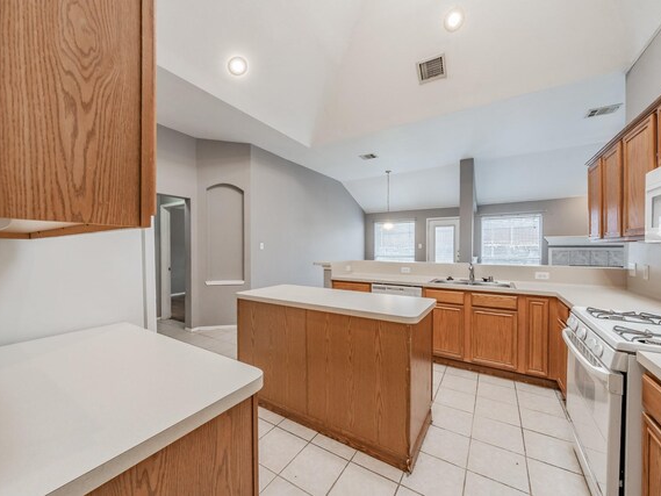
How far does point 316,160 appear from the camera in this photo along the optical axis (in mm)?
5022

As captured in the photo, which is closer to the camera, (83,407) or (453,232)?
(83,407)

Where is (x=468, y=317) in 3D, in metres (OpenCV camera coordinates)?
(1.40, 0.71, 2.85)

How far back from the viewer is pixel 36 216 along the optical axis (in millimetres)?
407

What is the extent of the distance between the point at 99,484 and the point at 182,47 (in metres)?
3.13

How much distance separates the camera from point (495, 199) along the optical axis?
255 inches

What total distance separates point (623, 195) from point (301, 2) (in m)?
3.28

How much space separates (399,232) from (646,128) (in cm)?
614

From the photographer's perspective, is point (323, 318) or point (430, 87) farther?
point (430, 87)

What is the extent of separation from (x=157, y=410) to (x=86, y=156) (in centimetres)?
56

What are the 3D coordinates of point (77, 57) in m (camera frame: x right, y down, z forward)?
(-0.40, -0.30, 0.43)

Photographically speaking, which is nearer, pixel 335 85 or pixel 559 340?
pixel 559 340

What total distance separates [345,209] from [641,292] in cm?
530

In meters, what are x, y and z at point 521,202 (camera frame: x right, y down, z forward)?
(4.29, -1.02, 6.38)

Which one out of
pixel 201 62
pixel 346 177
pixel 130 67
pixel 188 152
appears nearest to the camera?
pixel 130 67

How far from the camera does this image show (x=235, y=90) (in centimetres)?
301

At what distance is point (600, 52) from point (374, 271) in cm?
305

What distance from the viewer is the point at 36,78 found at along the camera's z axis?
393 millimetres

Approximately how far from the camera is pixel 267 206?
4534mm

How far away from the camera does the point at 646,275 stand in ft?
7.50

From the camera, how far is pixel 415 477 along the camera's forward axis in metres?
1.55

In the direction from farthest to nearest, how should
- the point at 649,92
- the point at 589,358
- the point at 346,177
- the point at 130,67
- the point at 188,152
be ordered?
1. the point at 346,177
2. the point at 188,152
3. the point at 649,92
4. the point at 589,358
5. the point at 130,67

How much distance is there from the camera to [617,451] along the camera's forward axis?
1217 mm
